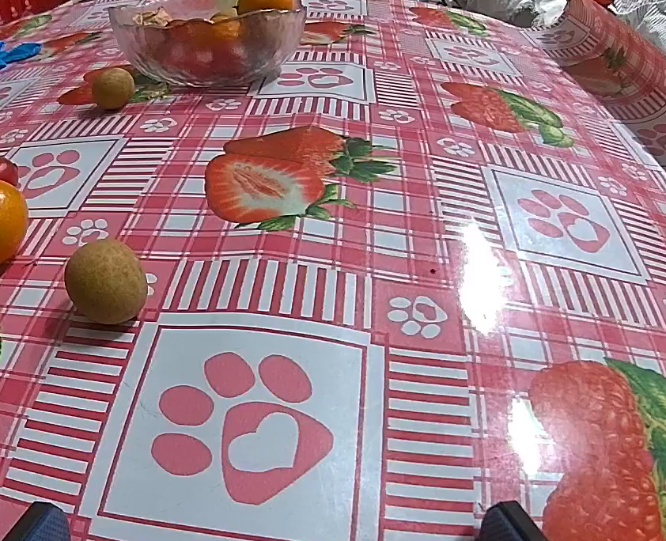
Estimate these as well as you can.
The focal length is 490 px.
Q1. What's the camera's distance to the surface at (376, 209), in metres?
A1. About 0.198 metres.

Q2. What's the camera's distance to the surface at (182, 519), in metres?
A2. About 0.100 metres.

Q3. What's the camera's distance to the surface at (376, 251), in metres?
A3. About 0.178 metres.

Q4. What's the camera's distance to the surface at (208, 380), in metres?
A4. About 0.130 metres.

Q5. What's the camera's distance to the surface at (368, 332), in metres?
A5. About 0.149 metres.

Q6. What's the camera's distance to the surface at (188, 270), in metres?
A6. About 0.163 metres.

